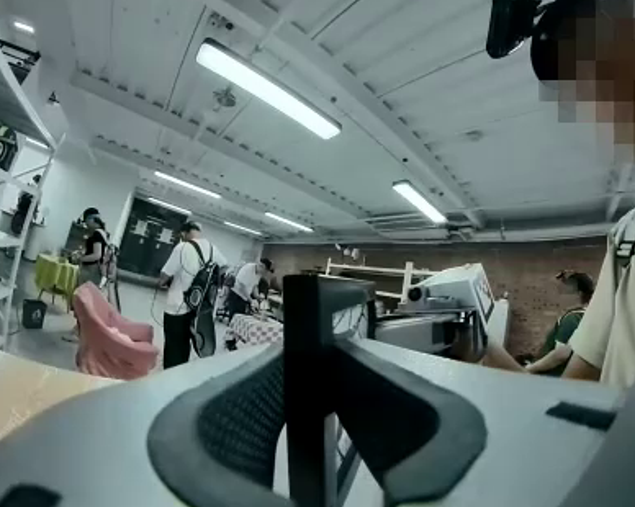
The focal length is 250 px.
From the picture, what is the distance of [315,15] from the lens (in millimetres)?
1138

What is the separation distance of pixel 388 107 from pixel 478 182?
66.80 inches

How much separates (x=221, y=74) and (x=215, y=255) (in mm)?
1550

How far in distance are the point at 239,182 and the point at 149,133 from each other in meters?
1.806

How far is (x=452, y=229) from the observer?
3.767 meters

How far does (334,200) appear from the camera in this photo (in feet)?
13.655

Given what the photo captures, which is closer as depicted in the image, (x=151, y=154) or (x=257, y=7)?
(x=257, y=7)

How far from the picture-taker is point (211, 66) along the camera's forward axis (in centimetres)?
127.0

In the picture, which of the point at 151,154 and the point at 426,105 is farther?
the point at 151,154

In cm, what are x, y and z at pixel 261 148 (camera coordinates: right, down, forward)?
(-74.6, -138.9, 302.0)

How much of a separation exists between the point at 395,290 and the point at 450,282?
4389 millimetres

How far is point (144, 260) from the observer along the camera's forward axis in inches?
200.59

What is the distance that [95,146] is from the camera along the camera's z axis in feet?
10.639

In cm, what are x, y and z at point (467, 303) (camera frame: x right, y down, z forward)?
(16.1, 5.7, 24.7)

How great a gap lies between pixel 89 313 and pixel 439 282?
1989mm

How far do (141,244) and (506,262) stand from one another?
23.821 feet

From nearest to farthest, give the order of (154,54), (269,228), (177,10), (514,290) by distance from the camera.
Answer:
(177,10)
(154,54)
(514,290)
(269,228)

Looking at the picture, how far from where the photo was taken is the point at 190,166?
13.168 ft

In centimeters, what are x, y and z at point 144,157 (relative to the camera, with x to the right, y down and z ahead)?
(-325.5, -173.2, 382.4)

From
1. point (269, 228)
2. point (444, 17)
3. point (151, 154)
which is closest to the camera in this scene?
point (444, 17)

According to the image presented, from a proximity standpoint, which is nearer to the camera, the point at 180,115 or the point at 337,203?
the point at 180,115

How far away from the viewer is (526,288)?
3151 millimetres

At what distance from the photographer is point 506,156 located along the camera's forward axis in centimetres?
208.5
